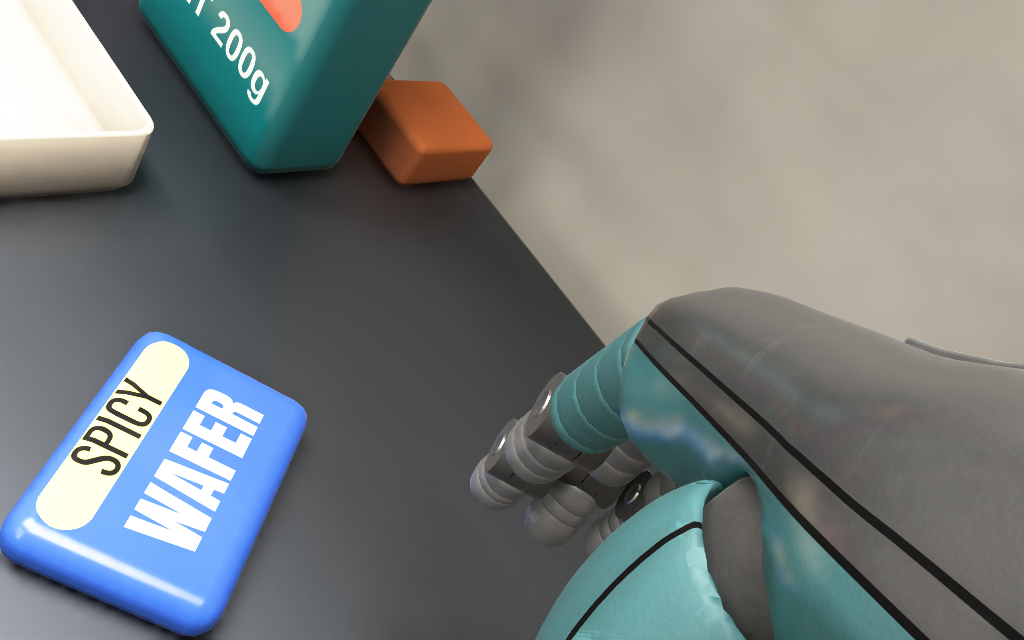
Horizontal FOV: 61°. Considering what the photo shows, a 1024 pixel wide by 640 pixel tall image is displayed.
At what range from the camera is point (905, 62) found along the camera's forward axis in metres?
0.416

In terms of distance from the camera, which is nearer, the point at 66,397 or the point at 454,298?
the point at 66,397

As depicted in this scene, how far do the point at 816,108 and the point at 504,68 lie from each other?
0.675ft

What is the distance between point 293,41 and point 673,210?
0.797 feet

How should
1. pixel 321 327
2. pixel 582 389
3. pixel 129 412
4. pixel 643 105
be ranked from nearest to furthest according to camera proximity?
pixel 582 389 → pixel 129 412 → pixel 321 327 → pixel 643 105

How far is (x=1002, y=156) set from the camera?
399 millimetres

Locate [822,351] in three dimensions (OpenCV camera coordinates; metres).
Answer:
(0.034, 0.003, 0.095)

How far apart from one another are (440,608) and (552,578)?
0.057 m

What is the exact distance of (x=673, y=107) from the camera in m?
0.494

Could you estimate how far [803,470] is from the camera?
0.079 metres

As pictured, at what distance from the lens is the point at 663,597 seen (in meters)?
0.085

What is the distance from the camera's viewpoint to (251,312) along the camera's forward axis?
347 mm

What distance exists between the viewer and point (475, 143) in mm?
476

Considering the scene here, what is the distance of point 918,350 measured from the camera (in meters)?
0.095

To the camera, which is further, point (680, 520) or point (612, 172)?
point (612, 172)

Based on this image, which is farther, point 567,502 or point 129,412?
point 129,412

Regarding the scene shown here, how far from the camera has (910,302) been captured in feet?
1.429

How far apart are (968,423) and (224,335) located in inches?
11.88

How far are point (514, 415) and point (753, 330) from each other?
0.958ft

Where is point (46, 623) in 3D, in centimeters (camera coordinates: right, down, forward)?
(-12.7, 8.3, 23.5)

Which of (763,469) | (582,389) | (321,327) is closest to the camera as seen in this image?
(763,469)

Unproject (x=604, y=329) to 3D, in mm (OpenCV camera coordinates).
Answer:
(59, 6, 552)

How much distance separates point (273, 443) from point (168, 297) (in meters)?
0.081
